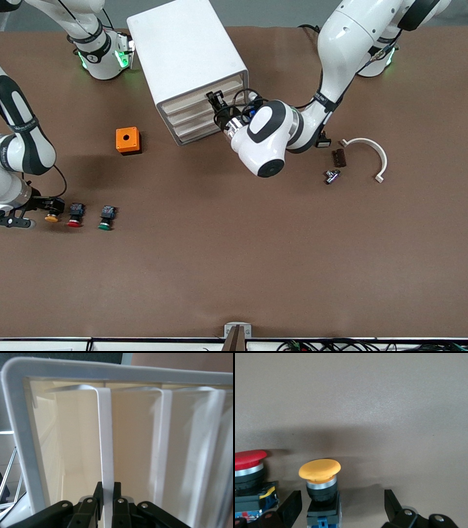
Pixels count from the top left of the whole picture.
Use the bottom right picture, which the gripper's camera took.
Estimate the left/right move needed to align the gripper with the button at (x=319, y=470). left: 2.0 cm
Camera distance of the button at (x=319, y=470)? 13.0 cm
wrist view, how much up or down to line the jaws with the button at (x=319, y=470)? up: 3.7 cm
